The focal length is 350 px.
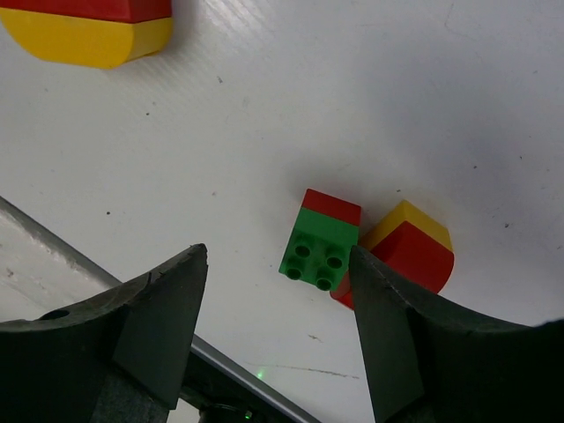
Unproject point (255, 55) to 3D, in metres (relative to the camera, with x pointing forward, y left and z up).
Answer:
(0.159, 0.016, 0.071)

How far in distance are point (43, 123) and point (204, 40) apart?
0.405 feet

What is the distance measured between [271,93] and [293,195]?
0.058m

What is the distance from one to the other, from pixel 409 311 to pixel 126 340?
65mm

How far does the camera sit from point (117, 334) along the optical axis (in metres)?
0.075

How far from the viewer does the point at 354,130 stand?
16.8 centimetres

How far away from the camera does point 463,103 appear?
0.151 m

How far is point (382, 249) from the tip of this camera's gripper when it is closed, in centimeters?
5.7

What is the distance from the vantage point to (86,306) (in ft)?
0.273

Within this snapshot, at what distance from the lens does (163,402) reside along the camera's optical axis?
0.331 ft

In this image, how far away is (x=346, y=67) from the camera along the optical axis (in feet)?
0.503

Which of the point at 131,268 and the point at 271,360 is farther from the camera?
the point at 271,360

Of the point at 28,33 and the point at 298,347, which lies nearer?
the point at 28,33

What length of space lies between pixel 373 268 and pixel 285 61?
0.335ft

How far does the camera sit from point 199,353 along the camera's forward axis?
31.3 centimetres

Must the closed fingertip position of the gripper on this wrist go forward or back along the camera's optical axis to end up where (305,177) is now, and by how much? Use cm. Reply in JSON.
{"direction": "forward", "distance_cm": 4.0}

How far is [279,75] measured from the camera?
16.2 cm

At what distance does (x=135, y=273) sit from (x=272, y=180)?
0.152m

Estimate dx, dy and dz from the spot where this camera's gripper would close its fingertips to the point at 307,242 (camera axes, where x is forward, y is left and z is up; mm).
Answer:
(15, -14, 3)

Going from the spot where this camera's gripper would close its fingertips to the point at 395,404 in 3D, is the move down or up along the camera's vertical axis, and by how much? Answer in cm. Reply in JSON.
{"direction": "down", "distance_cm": 2.9}

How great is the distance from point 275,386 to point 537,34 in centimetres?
31.9

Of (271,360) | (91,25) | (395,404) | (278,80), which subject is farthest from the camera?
(271,360)

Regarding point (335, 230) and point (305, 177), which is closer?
point (335, 230)

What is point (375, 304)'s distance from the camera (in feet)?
0.332

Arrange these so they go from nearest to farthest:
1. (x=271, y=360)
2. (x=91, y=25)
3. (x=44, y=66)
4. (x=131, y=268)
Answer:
(x=91, y=25) < (x=44, y=66) < (x=131, y=268) < (x=271, y=360)

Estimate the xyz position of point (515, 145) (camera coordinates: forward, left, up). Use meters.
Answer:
(0.155, -0.103, 0.029)

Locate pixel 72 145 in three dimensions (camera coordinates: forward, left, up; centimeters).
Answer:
(21.4, 13.5, 4.0)
